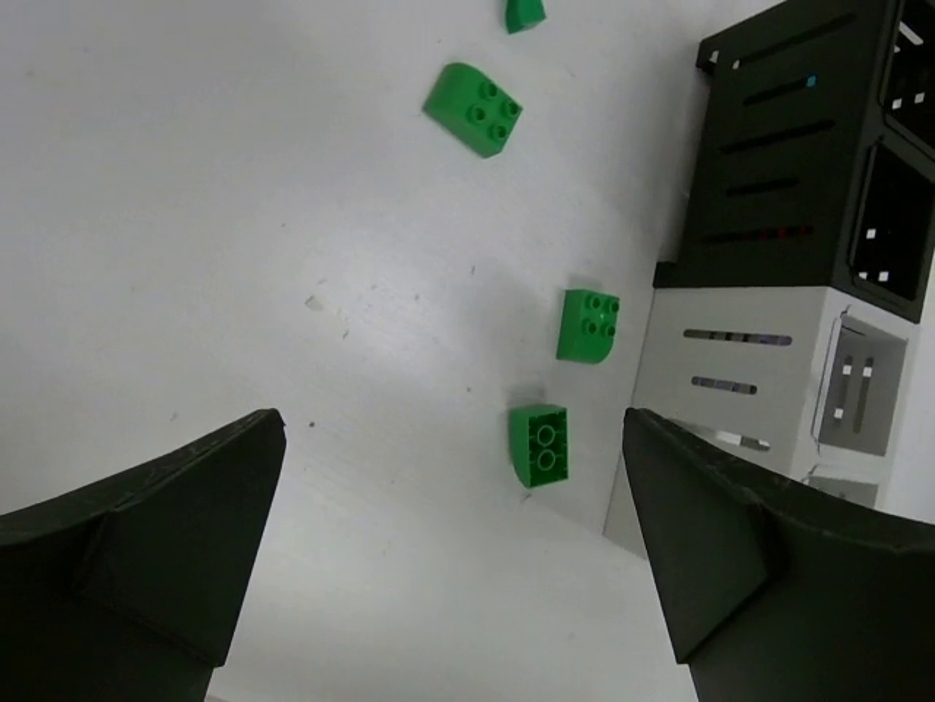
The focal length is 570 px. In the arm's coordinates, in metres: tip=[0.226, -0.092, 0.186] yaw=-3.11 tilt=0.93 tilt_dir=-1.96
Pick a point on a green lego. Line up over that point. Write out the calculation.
Green lego: at (465, 103)
Going straight down, the gripper lands at: (302, 370)
Offset right in the image ≈ 0.086 m
Offset up in the image ≈ 0.146 m
Image right, in the arm's axes = (cos(yaw), sin(yaw)) = (cos(-3.11), sin(-3.11)) = (-1.000, -0.032)
Image up, in the arm's axes = (-sin(yaw), cos(yaw)) = (0.032, -1.000)
Move = offset right × image right + offset up × image up = 0.086 × (-1.000, -0.032) + 0.146 × (0.032, -1.000) = (-0.081, -0.149) m
New position = tip + move = (0.226, -0.092) + (-0.081, -0.149) = (0.145, -0.241) m
Length of the move = √((-0.081)² + (-0.149)²) = 0.170 m
Already lined up (within 0.02 m)? 0.170 ≥ 0.02, so no
